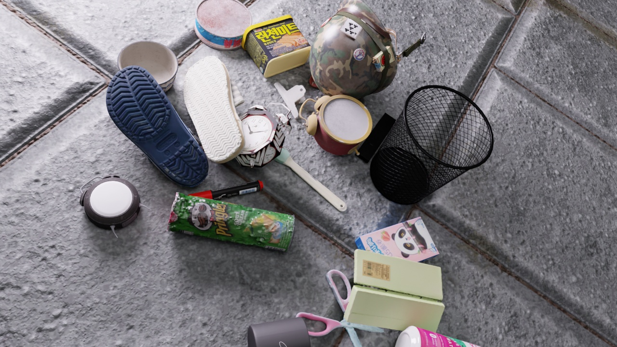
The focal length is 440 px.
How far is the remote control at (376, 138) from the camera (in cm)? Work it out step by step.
Opposite edges: (391, 116), (360, 159)
True size parallel to the image plane ~ 12.1 cm
Apparent size = sqrt((391 - 360)**2 + (159 - 116)**2) = 53 px
Depth = focal length * true size / apparent size = 440 * 12.1 / 53 = 100.5 cm
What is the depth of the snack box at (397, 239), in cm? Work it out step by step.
Opposite edges: (357, 248), (425, 226)
True size parallel to the image plane ~ 14.5 cm
Apparent size = sqrt((425 - 357)**2 + (248 - 226)**2) = 71 px
Depth = focal length * true size / apparent size = 440 * 14.5 / 71 = 89.9 cm
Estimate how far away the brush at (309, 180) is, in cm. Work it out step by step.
Opposite edges: (279, 154), (346, 207)
True size parallel to the image plane ~ 17.9 cm
Apparent size = sqrt((346 - 279)**2 + (207 - 154)**2) = 85 px
Depth = focal length * true size / apparent size = 440 * 17.9 / 85 = 92.7 cm
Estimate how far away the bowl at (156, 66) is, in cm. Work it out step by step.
Opposite edges: (120, 51), (175, 77)
True size parallel to the image plane ~ 12.5 cm
Apparent size = sqrt((175 - 120)**2 + (77 - 51)**2) = 61 px
Depth = focal length * true size / apparent size = 440 * 12.5 / 61 = 90.2 cm
